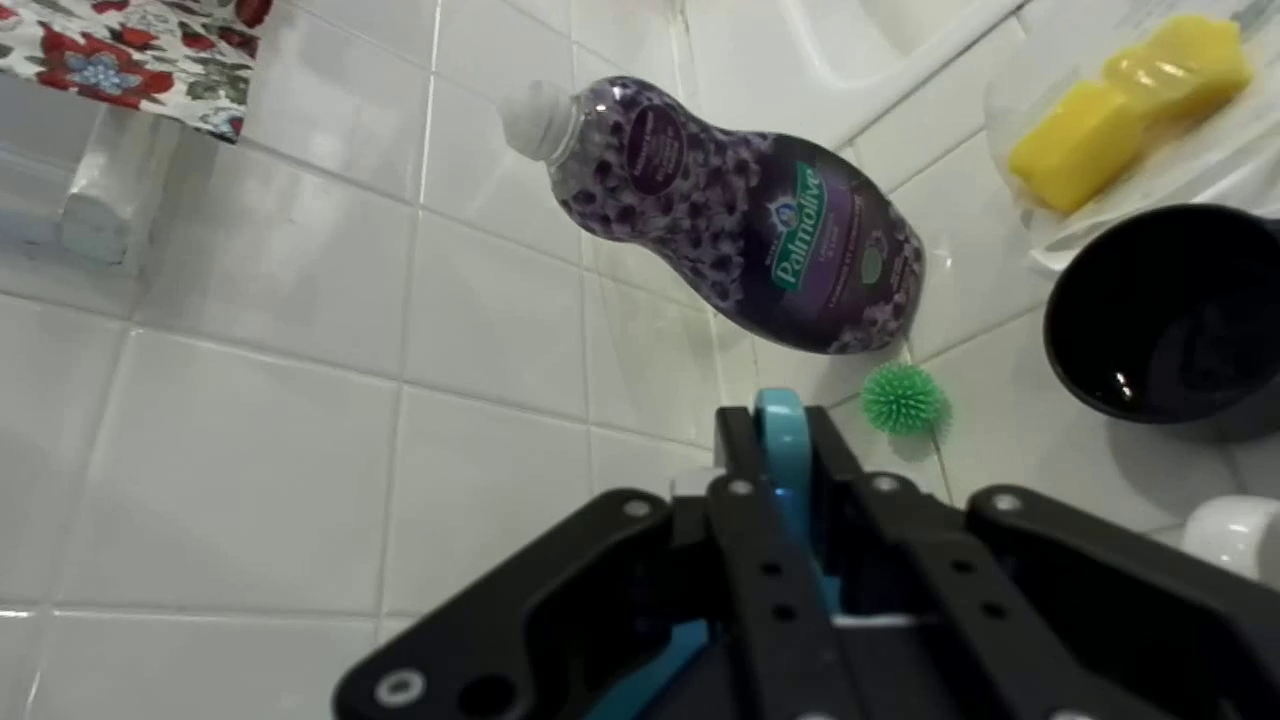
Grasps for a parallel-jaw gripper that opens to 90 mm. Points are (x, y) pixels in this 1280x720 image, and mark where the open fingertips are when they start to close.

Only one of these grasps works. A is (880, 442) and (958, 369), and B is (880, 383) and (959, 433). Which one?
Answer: A

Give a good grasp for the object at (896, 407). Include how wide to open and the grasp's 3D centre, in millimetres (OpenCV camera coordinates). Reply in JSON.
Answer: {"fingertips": [[882, 447], [951, 361]], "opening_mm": 58, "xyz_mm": [141, 20, 382]}

